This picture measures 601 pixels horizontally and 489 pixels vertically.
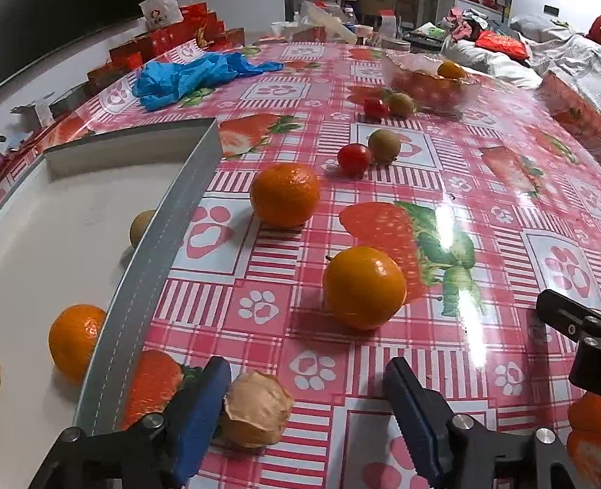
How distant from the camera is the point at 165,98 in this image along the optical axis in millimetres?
326

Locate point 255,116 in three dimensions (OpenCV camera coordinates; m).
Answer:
(-0.044, -0.129, 0.280)

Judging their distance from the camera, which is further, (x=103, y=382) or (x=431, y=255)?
(x=431, y=255)

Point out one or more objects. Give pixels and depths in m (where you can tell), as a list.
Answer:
- grey-rimmed white tray (158, 253): 0.140 m
- tan wrinkled fruit (257, 409): 0.089 m
- brown fruit (143, 226)

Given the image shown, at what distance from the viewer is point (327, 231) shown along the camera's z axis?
17.1 cm

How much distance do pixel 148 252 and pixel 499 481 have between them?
19.2 centimetres

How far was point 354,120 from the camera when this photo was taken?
27.2 centimetres

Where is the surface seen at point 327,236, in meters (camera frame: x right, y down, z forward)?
(0.015, -0.004, 0.169)

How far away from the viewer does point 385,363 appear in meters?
0.12

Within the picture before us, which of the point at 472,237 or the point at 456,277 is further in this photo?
the point at 472,237

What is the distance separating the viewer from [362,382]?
114mm

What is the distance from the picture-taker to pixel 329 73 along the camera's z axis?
38.6 centimetres

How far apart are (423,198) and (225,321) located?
0.15 m

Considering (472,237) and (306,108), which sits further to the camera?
(306,108)

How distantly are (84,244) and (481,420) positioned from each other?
0.827ft

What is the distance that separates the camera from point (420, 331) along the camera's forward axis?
0.13m

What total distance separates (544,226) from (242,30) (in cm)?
312.2

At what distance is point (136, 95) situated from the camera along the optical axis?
36.5cm
